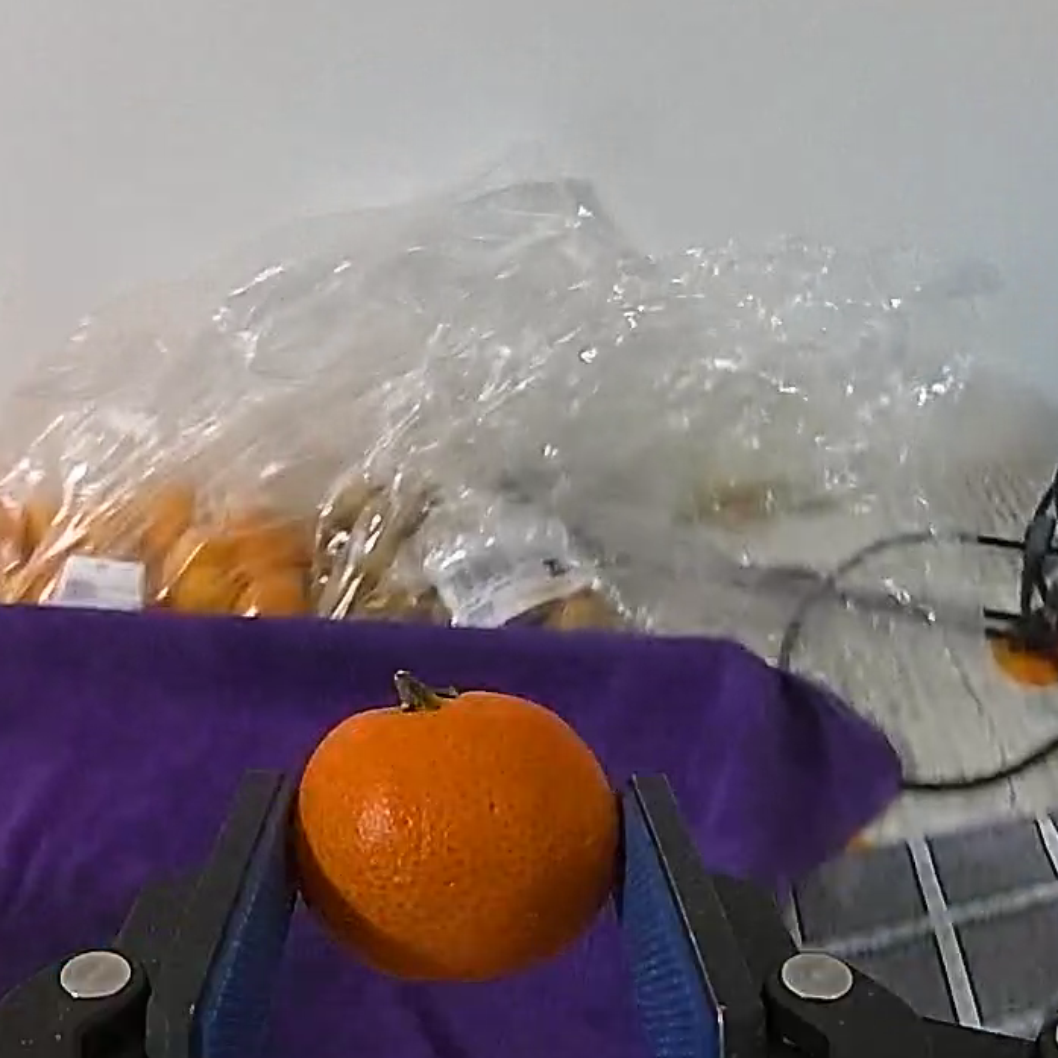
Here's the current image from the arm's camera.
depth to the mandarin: 9.7 cm
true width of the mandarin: 3.7 cm
